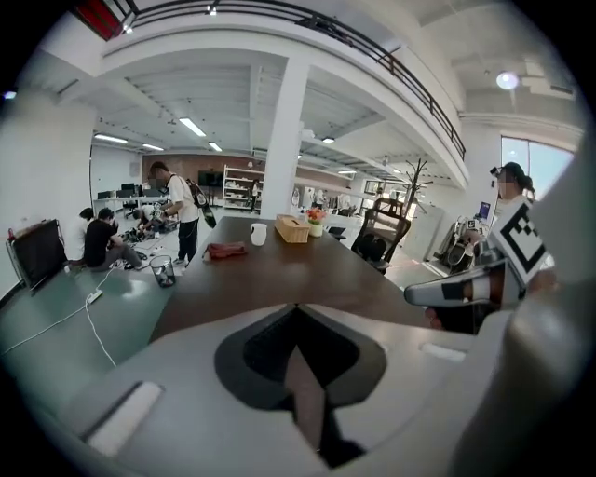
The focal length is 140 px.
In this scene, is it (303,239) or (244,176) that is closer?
(303,239)

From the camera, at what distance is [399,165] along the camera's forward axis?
127.74 inches

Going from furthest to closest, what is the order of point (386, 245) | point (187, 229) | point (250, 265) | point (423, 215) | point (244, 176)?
point (244, 176)
point (423, 215)
point (187, 229)
point (386, 245)
point (250, 265)

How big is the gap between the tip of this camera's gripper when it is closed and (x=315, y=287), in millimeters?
349

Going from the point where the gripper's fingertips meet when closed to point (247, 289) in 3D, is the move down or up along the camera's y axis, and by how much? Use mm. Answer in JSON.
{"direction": "down", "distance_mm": 95}

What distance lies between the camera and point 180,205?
1.31 m

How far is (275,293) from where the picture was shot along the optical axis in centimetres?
38.1

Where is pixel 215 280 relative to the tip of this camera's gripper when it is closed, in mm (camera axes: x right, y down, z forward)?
(-245, 77, 270)

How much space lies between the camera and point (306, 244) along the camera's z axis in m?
0.76

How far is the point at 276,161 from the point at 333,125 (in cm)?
226.0

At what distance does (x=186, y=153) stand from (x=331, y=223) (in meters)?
5.96

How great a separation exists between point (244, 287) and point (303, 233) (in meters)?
0.44

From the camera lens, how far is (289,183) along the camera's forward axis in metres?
1.18

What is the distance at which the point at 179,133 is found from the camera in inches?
111.17

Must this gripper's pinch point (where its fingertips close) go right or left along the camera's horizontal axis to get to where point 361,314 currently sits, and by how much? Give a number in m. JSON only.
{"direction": "right", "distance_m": 0.180}

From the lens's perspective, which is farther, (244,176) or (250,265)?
(244,176)

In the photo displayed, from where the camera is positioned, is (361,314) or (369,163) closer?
(361,314)

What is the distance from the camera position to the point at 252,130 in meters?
2.83

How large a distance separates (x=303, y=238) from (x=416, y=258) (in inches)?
190.04

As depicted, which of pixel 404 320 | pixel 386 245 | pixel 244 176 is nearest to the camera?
pixel 404 320

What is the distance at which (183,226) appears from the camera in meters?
1.54

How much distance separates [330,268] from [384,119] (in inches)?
90.25

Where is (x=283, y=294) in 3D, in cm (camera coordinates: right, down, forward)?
(-3.1, 16.4, 38.3)

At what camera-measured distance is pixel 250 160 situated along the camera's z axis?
4628 millimetres

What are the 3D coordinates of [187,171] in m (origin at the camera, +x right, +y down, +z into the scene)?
(-4.088, -2.516, 4.327)

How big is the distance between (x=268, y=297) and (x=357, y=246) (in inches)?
50.45

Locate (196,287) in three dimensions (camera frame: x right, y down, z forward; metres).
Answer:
(-0.276, 0.140, 0.335)
